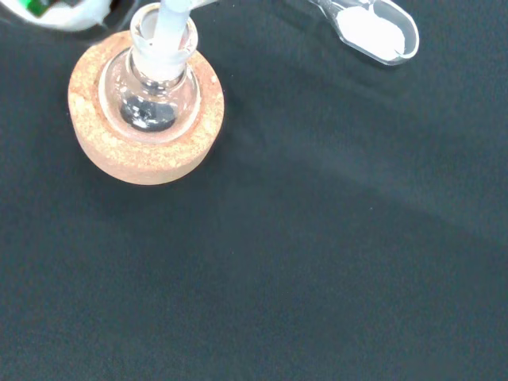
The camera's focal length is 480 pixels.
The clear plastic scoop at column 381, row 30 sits 327 millimeters from the camera.
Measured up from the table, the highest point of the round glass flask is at 88 millimeters.
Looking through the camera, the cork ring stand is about 241 millimeters away.
